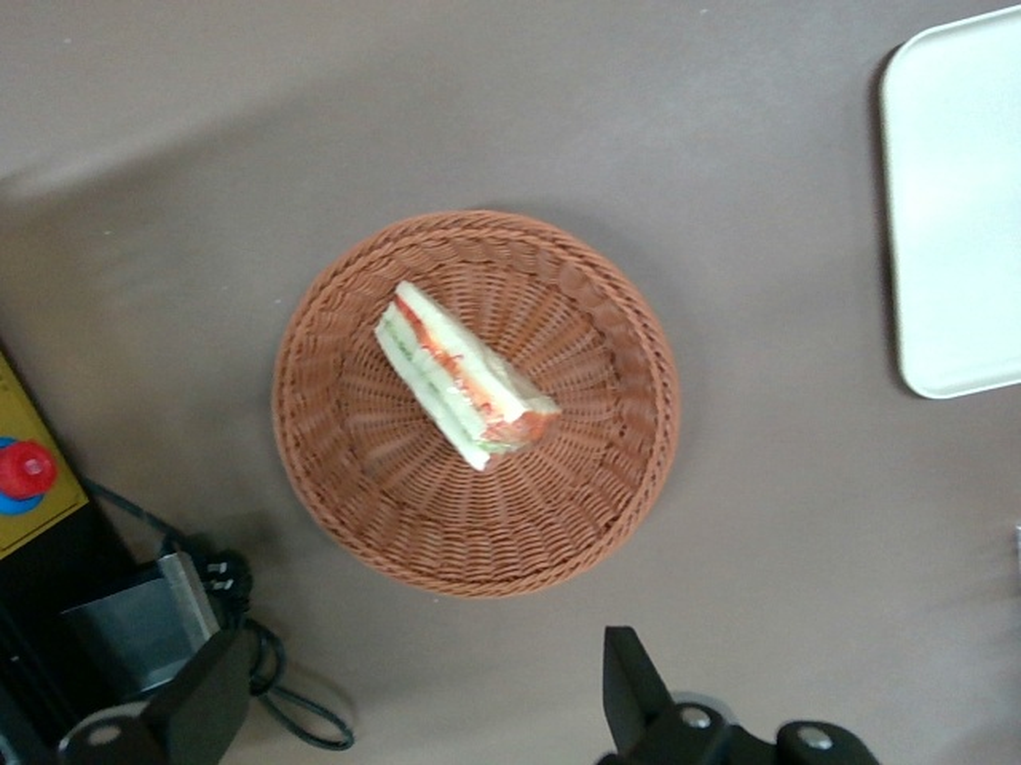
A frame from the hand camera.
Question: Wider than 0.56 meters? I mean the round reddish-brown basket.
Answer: No.

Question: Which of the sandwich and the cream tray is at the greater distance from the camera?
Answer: cream tray

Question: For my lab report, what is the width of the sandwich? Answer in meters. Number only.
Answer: 0.057

